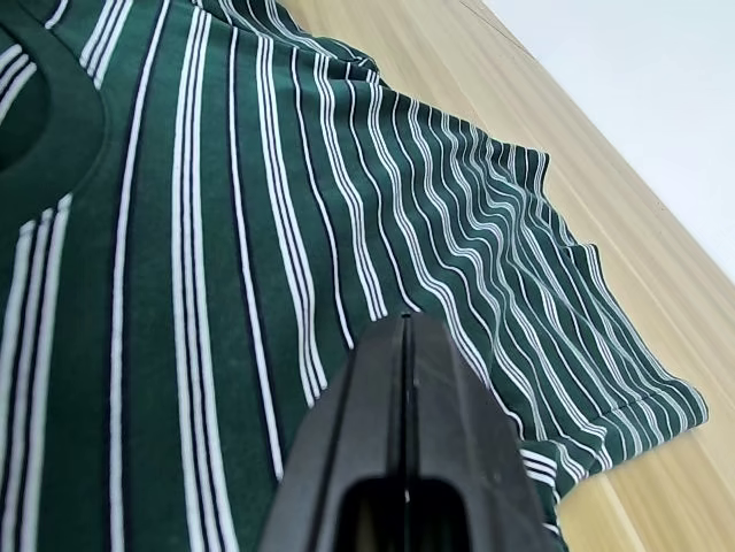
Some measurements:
Prompt: Compute the depth of the spot at x=140, y=467 in camera coordinates. Round it. Tell me briefly.
Response: Close to 0.10 m.

Prompt: Range to the spot at x=190, y=523? Round it. Tell me briefly.
Response: Its depth is about 0.10 m.

Prompt: Which is farther from the spot the photo was taken from, the spot at x=296, y=467 or the spot at x=551, y=403? Tell me briefly.
Response: I'd go with the spot at x=551, y=403.

Prompt: How far away from the viewer does the spot at x=192, y=521 sit? Round it. Tell me briefly.
Response: It's roughly 0.10 m from the lens.

